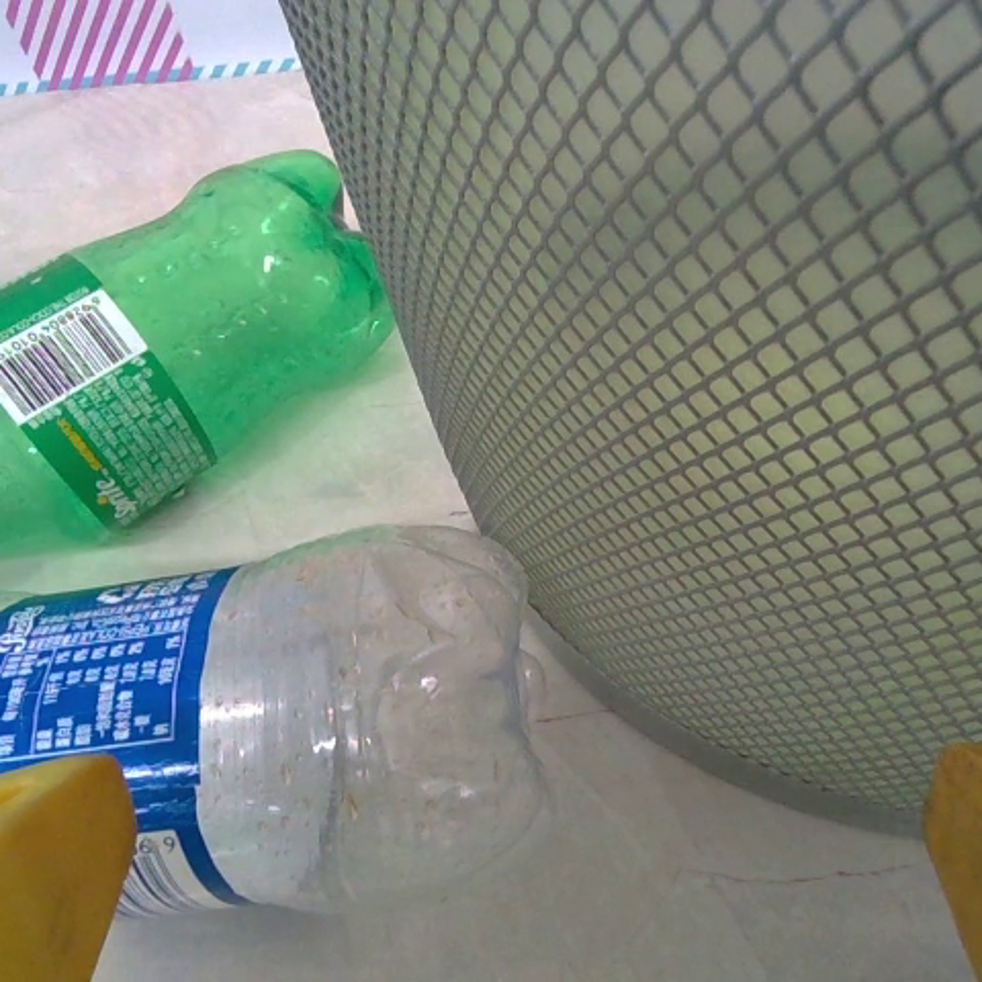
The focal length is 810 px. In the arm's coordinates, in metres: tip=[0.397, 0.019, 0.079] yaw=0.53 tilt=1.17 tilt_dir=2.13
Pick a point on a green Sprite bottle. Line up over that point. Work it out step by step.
Green Sprite bottle: pixel (43, 414)
Going straight down, the gripper lands at: (558, 929)
Gap right in the picture ≈ -0.101 m
Gap up in the picture ≈ 0.088 m
Picture right, in the arm's axes = (cos(yaw), sin(yaw)) = (cos(0.53), sin(0.53)) = (0.863, 0.506)
Picture up, in the arm's axes = (-sin(yaw), cos(yaw)) = (-0.506, 0.863)
Move = gap right × picture right + gap up × picture up = -0.101 × (0.863, 0.506) + 0.088 × (-0.506, 0.863) = (-0.132, 0.025) m
Goal = tip + move = (0.397, 0.019) + (-0.132, 0.025) = (0.265, 0.044) m
Distance to move = √((-0.132)² + 0.025²) = 0.134 m
Lined up to begin with (within 0.02 m)? 0.134 ≥ 0.02, so no
